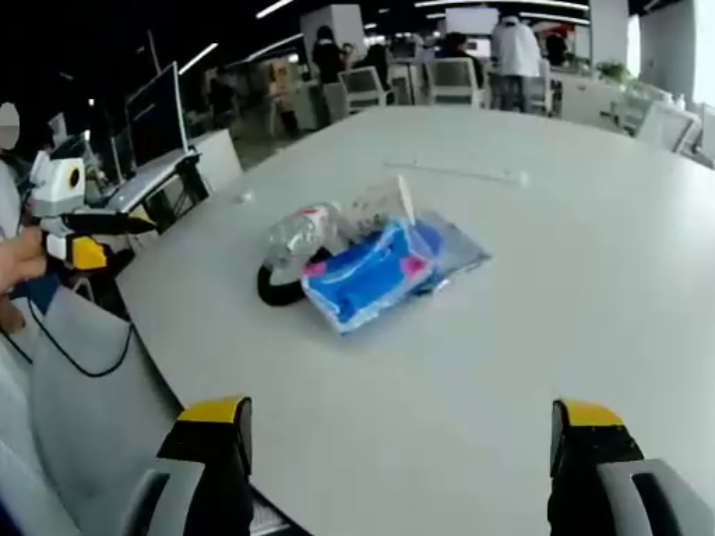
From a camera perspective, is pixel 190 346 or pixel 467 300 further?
pixel 190 346

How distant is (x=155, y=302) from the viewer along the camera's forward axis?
433 mm

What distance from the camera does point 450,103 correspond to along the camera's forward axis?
2.39m

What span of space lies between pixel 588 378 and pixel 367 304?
0.23 m

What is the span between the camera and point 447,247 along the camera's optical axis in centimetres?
35.1

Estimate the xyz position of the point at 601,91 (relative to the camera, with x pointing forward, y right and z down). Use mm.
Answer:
(1756, 2312, -1797)

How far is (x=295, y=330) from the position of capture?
12.68 inches

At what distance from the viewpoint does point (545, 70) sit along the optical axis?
183.7cm

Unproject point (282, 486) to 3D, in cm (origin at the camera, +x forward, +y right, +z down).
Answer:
(19.3, -6.9, 18.1)

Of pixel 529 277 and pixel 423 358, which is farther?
pixel 529 277

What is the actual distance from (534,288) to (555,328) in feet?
0.19

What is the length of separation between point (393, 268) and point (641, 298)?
309 millimetres

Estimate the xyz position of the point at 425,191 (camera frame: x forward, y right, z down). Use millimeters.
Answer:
(491, 115, -133)

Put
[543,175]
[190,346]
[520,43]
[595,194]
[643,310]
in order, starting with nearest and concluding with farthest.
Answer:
1. [643,310]
2. [190,346]
3. [595,194]
4. [543,175]
5. [520,43]

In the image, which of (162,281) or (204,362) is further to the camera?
(162,281)

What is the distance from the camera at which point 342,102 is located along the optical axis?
3233 mm

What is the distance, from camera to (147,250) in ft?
2.01

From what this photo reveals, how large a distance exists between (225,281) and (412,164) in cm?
43.6

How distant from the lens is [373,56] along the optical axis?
270.1 cm

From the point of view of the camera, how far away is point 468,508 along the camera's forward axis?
150 millimetres

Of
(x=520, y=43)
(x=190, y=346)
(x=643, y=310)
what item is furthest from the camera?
(x=520, y=43)

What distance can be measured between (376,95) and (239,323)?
315.6 cm

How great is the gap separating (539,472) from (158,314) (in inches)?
21.10
